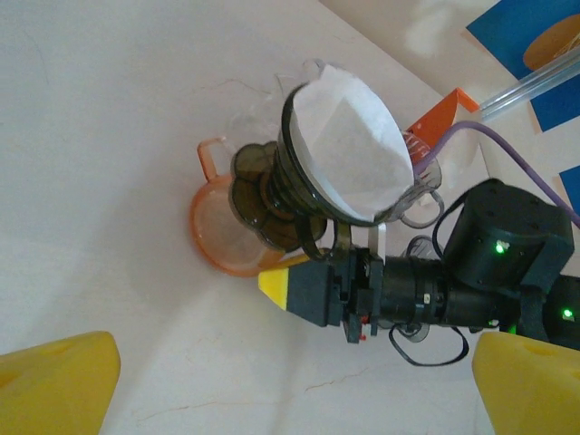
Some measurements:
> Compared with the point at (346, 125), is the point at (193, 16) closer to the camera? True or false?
False.
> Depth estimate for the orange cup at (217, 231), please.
About 0.344 metres.
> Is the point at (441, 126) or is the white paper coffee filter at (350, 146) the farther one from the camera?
The point at (441, 126).
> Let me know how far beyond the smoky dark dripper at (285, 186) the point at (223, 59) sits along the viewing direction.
About 0.209 metres.
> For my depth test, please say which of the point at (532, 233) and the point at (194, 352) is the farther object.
The point at (194, 352).
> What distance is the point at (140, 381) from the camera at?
About 0.263 metres.
